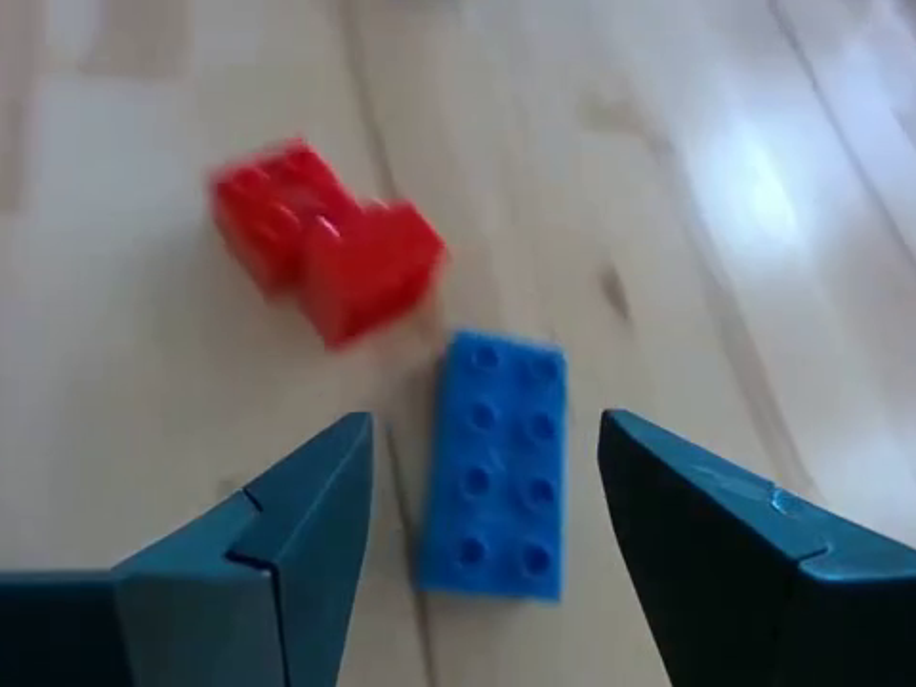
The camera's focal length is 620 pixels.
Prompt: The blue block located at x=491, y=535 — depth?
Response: 147 mm

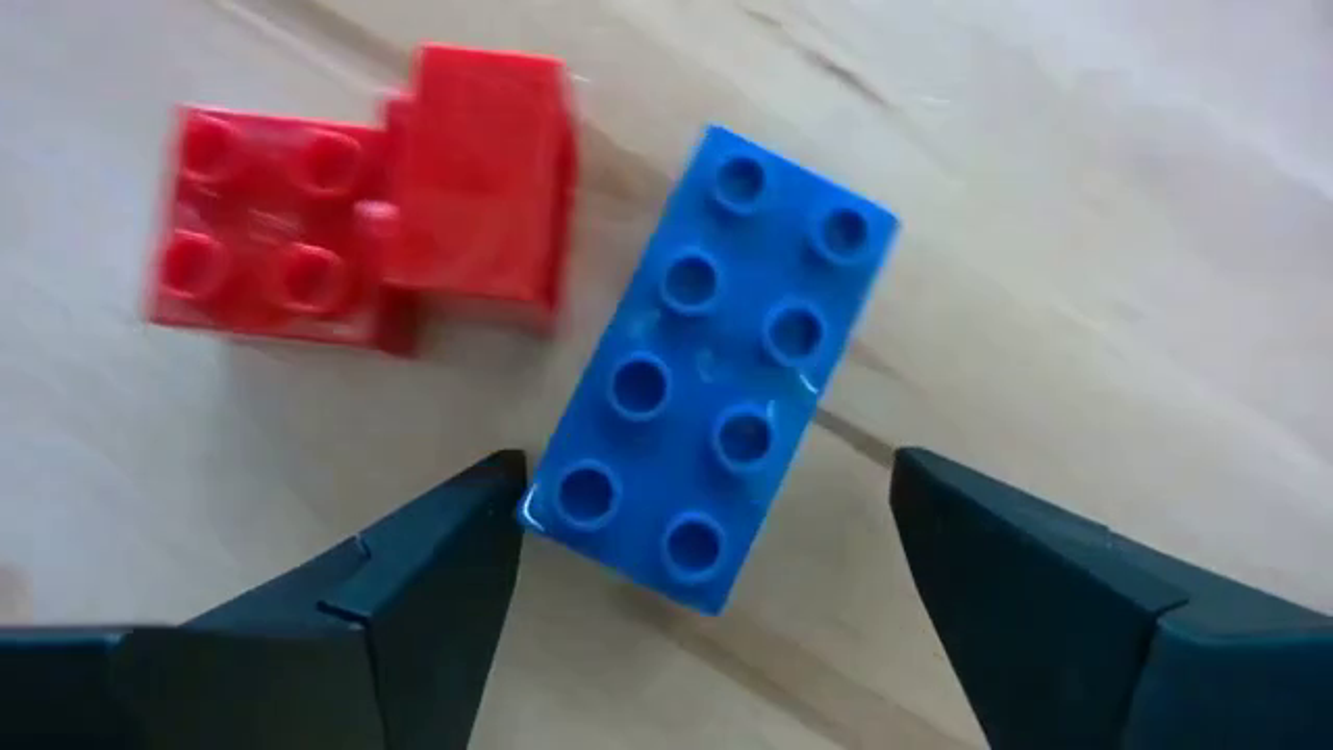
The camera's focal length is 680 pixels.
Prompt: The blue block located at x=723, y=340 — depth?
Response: 87 mm

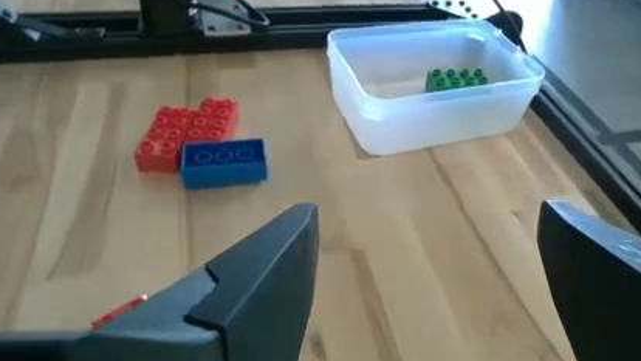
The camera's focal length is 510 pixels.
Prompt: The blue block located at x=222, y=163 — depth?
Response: 392 mm

